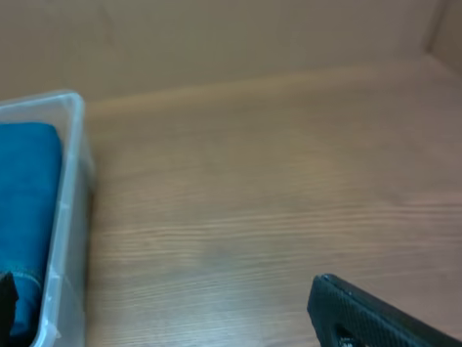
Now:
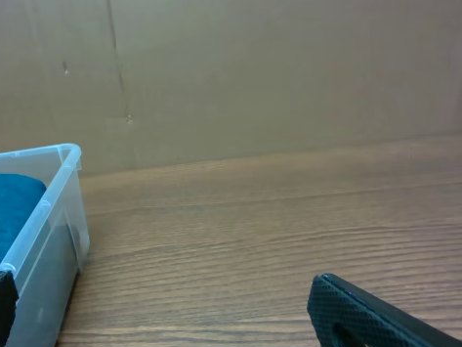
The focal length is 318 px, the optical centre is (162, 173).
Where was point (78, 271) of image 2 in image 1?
[92, 192]
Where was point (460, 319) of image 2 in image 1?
[341, 214]
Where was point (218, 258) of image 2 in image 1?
[194, 178]
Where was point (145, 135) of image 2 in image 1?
[130, 65]
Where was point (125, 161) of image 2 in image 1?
[114, 89]
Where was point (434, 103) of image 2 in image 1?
[385, 30]
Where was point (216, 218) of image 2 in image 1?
[193, 144]
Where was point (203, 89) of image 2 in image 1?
[182, 21]
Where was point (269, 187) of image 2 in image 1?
[237, 114]
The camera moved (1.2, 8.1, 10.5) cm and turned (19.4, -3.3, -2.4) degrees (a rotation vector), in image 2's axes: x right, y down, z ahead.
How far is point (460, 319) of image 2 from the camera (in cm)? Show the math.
Same point in image 1: (341, 214)
Lens distortion: small
With the camera's turn undone = (341, 214) rotated by (-19.4, 3.3, 2.4) degrees = (385, 347)
Disparity in x = 385 − 460 = -75 px
Pixels from centre = 385 − 162 = 223 px
Depth = (focal length × move right − pixels from centre × move ahead) / disparity = (318 × 1.2 − 223 × 10.5) / (-75) = (381.6 − 2341.5) / (-75) = -1959.9 / (-75) = 26.1 cm
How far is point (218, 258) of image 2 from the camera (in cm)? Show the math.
Same point in image 1: (194, 178)
Lens distortion: small
With the camera's turn undone = (194, 178) rotated by (-19.4, 3.3, 2.4) degrees = (213, 293)
Disparity in y = 293 − 258 = 35 px
Pixels from centre = 293 − 173 = 120 px
Depth = (focal length × move down − pixels from centre × move ahead) / disparity = (318 × 8.1 − 120 × 10.5) / 35 = (2575.8 − 1260) / 35 = 1315.8 / 35 = 37.6 cm
